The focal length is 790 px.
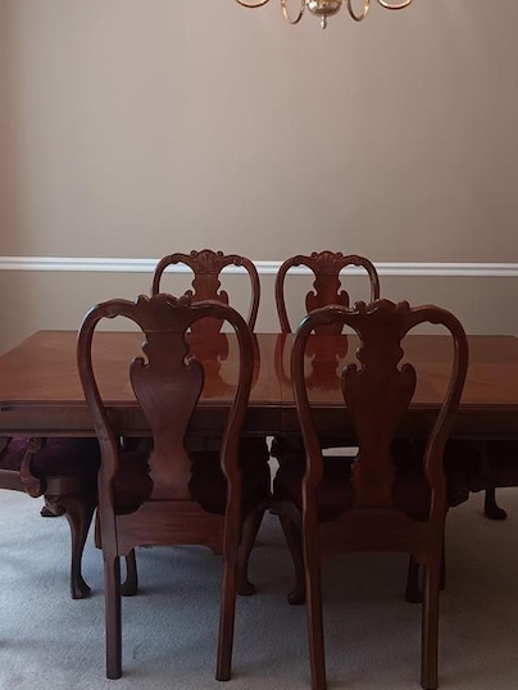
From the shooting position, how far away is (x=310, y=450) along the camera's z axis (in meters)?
1.97

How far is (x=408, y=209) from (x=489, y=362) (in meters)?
1.73

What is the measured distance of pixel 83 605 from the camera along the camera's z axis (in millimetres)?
2506

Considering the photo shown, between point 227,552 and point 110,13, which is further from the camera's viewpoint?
point 110,13

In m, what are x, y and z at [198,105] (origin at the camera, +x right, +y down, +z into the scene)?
(-0.31, -1.22, 4.08)

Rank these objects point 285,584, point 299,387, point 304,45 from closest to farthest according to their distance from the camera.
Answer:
point 299,387 < point 285,584 < point 304,45

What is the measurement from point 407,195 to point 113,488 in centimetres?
257

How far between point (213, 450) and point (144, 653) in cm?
59

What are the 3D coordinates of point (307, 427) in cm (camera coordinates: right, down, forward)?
(12, 20, 194)

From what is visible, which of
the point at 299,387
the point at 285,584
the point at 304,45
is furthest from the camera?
the point at 304,45

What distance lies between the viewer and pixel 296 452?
2.47m

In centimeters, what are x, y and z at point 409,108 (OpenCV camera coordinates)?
(77, -120, 402)

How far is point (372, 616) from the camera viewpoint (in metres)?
2.42

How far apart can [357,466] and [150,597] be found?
954 mm

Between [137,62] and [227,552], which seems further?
[137,62]

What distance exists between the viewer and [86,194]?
4.19 meters

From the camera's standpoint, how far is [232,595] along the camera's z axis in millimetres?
2090

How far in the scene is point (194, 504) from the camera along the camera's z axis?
2.09 meters

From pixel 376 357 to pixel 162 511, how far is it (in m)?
0.70

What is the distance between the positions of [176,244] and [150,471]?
227 centimetres

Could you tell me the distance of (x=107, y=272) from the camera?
4.24 meters

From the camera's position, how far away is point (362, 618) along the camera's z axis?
2409mm

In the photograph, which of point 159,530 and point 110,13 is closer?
point 159,530
